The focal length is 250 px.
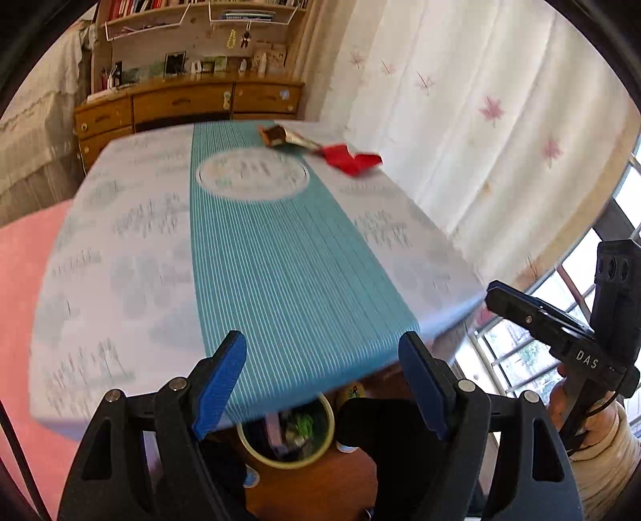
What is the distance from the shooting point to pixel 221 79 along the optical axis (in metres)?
0.801

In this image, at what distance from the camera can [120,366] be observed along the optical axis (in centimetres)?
16.0

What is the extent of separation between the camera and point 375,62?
1.883 feet

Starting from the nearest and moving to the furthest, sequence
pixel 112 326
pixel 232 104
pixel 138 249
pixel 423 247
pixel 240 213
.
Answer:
pixel 112 326
pixel 138 249
pixel 240 213
pixel 423 247
pixel 232 104

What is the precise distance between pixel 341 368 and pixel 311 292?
0.089 meters

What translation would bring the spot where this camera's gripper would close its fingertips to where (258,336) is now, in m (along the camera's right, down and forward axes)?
(-0.057, 0.027, 0.092)

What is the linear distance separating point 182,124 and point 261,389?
3.986 ft

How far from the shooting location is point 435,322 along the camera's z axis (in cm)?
28.7

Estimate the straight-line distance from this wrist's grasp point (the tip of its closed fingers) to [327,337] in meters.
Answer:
0.113

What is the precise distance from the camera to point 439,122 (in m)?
0.461

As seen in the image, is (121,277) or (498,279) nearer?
(121,277)

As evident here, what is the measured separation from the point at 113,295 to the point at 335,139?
620 mm

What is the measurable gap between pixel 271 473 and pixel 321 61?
1606 millimetres

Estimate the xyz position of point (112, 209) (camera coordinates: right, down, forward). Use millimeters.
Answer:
(-321, -94, 273)

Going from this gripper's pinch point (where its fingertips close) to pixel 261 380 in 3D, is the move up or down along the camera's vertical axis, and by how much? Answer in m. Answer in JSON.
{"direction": "down", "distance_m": 0.061}

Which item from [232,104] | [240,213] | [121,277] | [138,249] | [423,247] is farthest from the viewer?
[232,104]

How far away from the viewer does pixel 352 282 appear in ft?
0.961

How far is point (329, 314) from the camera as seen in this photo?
0.842 feet

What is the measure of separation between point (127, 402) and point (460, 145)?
0.624 metres

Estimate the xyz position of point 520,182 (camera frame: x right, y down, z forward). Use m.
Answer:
(0.371, -0.163, 0.321)

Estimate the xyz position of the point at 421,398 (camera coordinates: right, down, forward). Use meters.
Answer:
(0.040, 0.051, 0.083)

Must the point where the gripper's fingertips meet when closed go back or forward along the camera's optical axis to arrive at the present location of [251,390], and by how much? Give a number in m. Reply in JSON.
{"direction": "forward", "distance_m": 0.058}

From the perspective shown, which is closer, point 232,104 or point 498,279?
point 498,279

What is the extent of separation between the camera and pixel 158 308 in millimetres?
210

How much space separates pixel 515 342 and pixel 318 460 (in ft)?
2.426

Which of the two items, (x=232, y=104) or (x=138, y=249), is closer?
(x=138, y=249)

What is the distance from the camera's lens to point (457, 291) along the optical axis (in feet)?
1.080
